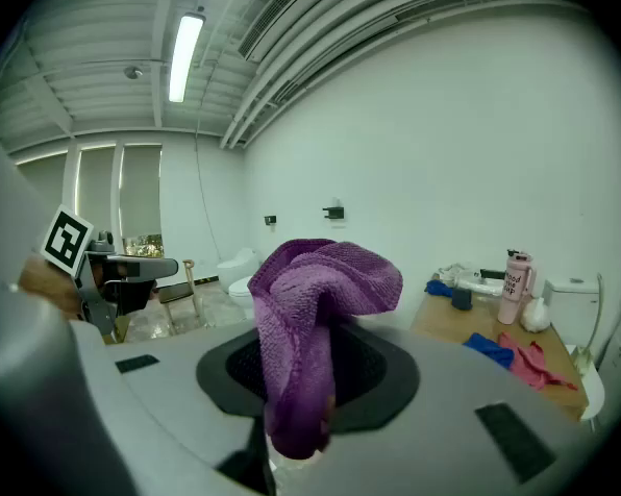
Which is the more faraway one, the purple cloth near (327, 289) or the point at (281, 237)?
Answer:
the point at (281, 237)
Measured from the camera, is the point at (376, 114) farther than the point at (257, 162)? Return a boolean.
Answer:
false
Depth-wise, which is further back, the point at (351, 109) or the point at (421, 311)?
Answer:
the point at (351, 109)
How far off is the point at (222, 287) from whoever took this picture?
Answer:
approx. 7.0 feet
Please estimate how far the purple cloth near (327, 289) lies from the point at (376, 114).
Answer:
approx. 4.6 feet
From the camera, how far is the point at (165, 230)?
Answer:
approx. 6.7 feet
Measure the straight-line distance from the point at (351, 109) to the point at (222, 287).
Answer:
approx. 8.6 feet
